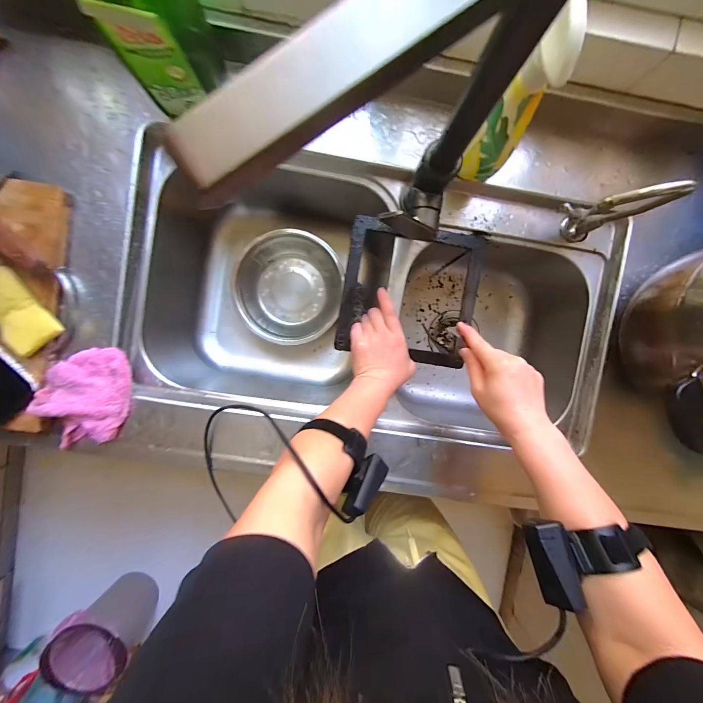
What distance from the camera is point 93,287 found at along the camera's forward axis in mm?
428

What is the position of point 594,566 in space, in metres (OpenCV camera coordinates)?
(0.221, 0.195, 0.277)

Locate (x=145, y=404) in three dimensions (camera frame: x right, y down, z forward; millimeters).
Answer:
(-296, 76, 439)

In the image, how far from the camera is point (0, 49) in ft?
1.257

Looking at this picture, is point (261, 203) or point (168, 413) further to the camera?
point (261, 203)

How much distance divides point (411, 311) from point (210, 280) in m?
0.408

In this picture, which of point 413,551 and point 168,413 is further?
point 168,413

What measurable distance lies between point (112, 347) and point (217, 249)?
10.61 inches

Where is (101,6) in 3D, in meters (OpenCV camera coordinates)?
(-0.211, -0.291, 0.257)

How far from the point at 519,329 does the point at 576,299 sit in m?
0.135

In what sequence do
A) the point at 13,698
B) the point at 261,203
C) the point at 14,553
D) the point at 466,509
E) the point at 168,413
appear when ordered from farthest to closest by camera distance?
1. the point at 14,553
2. the point at 13,698
3. the point at 466,509
4. the point at 261,203
5. the point at 168,413

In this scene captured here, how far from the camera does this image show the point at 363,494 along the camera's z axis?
1.092 ft

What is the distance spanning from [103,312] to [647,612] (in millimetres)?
683

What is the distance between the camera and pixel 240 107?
0.123 metres

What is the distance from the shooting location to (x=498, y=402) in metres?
0.360

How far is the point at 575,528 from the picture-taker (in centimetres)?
29.4

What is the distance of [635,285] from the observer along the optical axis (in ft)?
1.496

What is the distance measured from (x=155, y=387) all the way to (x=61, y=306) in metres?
0.159

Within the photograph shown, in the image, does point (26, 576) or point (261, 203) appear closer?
point (261, 203)

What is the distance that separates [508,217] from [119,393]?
621 millimetres

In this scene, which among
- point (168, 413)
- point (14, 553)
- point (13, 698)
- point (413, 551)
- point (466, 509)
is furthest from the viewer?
point (14, 553)

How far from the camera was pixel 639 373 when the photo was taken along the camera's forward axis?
1.335 feet

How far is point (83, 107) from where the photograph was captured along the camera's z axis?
0.407m
